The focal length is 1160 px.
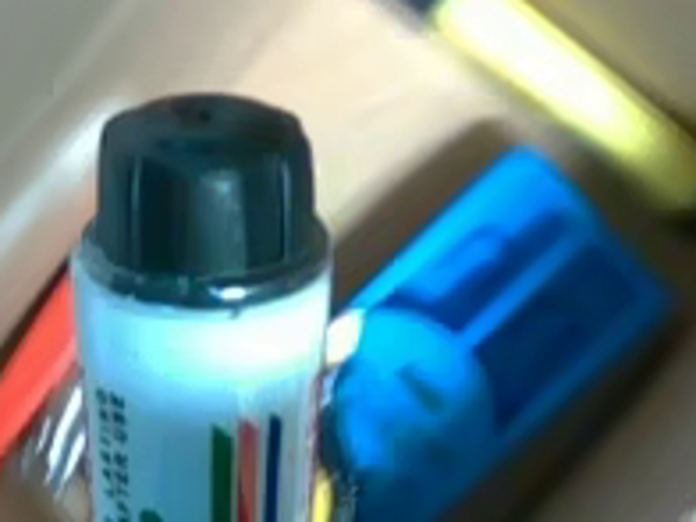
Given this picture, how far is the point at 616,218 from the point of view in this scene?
307 millimetres

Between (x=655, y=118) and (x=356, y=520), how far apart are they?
4.66 inches

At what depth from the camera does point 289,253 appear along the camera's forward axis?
65 mm

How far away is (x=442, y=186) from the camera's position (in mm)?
309

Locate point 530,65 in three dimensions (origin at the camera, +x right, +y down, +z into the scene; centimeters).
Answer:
(4.2, -4.7, 28.8)

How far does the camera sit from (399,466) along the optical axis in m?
0.280

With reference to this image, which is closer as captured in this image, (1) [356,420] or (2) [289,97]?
(1) [356,420]

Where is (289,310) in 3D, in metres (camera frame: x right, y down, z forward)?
(-0.004, 0.003, 0.065)

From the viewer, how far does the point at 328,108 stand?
0.309 meters

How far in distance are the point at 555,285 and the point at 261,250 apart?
0.753ft

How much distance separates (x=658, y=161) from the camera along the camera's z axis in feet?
0.937

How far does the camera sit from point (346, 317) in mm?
282

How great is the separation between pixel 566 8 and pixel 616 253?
0.059 meters

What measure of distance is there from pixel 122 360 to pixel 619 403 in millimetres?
253

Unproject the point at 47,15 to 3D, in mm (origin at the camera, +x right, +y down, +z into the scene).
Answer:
(-60, -49, 224)

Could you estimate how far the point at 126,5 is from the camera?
0.702ft

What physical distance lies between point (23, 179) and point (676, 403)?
150 mm

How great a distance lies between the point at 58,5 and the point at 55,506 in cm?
14.2

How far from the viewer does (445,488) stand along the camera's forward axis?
28.0 centimetres
